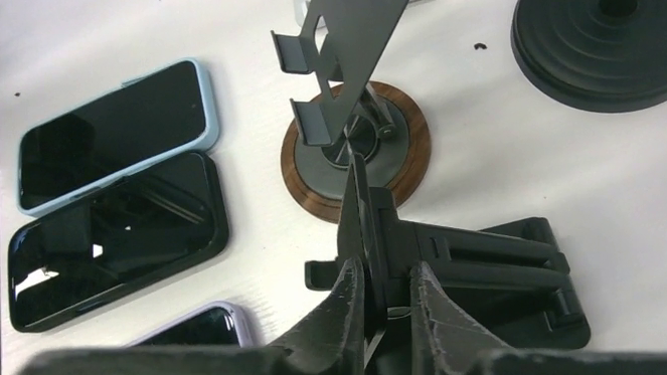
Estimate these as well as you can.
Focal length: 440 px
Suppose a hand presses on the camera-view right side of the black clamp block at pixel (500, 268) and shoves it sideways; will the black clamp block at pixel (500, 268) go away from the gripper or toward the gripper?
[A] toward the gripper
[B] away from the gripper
[A]
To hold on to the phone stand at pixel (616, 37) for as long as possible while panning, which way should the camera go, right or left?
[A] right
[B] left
[A]
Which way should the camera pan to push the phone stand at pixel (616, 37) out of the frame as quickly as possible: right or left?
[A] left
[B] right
[A]
